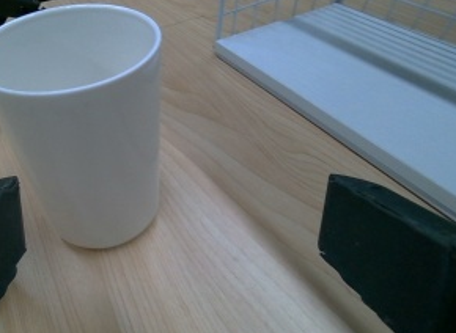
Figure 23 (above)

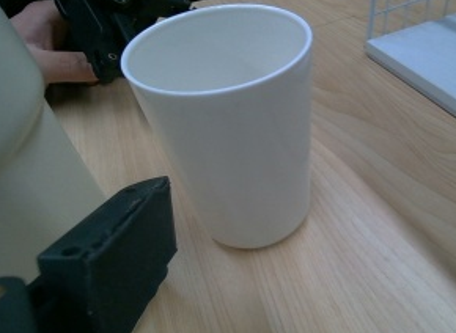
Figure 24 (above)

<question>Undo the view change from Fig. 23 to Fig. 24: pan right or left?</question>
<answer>right</answer>
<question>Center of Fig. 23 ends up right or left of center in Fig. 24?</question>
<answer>right</answer>
